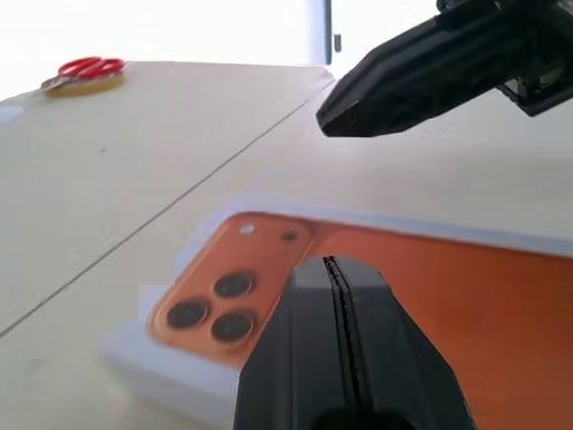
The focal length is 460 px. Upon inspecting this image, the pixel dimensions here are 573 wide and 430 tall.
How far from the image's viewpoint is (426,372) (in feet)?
0.204

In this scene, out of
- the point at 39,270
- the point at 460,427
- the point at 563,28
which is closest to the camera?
the point at 460,427

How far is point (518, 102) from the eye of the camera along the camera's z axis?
0.167 meters

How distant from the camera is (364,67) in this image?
0.524 feet

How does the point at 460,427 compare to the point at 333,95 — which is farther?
the point at 333,95

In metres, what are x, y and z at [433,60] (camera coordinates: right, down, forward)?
(0.049, -0.052, 0.153)

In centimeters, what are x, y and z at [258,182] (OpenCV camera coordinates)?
(-2.1, -2.4, 34.1)

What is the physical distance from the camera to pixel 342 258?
9.1 cm

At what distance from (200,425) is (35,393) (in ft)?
0.252

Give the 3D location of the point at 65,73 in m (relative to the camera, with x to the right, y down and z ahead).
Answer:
(-0.314, -0.201, 0.644)

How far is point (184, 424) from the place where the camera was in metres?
0.155

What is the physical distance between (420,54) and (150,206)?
0.223 meters

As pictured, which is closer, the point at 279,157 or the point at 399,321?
the point at 399,321

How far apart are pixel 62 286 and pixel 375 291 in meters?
0.218

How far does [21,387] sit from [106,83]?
56.2 centimetres

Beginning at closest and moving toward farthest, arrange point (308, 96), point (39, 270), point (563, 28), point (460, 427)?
point (460, 427)
point (563, 28)
point (39, 270)
point (308, 96)

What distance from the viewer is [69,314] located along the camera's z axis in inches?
8.72

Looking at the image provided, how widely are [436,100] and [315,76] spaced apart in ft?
1.619

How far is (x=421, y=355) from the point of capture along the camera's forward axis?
0.064 m

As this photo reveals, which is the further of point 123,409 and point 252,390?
point 123,409

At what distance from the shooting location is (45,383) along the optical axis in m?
0.183

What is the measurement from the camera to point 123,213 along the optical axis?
0.312 m
